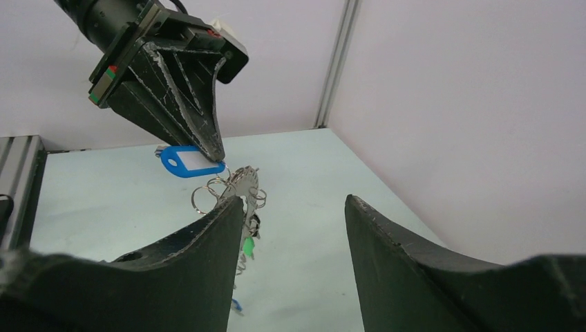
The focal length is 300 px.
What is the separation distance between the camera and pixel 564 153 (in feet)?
1.438

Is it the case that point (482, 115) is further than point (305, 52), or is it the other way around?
point (305, 52)

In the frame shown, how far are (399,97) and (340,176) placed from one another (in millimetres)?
234

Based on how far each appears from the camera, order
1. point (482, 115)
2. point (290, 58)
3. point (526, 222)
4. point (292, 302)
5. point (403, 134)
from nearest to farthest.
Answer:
point (292, 302) < point (526, 222) < point (482, 115) < point (403, 134) < point (290, 58)

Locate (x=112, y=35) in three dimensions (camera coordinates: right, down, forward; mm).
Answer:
(-127, -91, 203)

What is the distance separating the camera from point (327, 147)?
841 millimetres

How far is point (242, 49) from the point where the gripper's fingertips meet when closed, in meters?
0.208

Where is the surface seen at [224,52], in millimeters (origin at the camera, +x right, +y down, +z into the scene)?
(-69, -111, 288)

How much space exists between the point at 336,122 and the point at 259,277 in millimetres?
580

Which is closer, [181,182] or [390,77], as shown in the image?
[181,182]

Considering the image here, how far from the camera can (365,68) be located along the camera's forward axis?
78.4 centimetres

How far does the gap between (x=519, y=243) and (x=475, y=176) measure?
0.439 ft

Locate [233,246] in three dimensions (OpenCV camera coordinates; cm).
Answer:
(-2.6, 3.3, 12.4)

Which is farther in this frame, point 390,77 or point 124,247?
point 390,77

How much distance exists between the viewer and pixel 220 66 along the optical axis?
0.248 meters

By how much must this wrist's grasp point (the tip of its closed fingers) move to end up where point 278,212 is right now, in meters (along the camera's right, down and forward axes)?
(-0.033, 0.075, 0.455)

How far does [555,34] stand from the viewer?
43.0cm

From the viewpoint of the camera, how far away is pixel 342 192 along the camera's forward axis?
27.36 inches

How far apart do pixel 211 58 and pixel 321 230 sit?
42.2 centimetres

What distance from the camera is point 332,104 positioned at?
0.931m

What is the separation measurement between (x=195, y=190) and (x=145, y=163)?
0.454 feet

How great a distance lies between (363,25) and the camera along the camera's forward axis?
2.529 feet

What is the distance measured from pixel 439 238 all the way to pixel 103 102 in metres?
0.650

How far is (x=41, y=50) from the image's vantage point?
570mm

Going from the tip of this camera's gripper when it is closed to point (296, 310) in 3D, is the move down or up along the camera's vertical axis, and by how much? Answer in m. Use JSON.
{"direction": "down", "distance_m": 0.200}

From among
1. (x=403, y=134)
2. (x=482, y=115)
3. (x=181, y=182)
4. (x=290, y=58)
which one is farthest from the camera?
(x=290, y=58)

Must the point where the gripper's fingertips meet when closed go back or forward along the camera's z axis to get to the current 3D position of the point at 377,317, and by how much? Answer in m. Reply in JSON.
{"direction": "back", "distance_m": 0.056}
